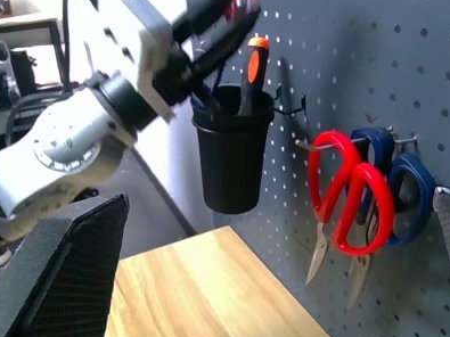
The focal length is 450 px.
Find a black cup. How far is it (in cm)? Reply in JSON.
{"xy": [232, 139], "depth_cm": 40.8}
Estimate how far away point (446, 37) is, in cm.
27.7
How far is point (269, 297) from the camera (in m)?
0.605
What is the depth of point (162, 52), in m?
0.293
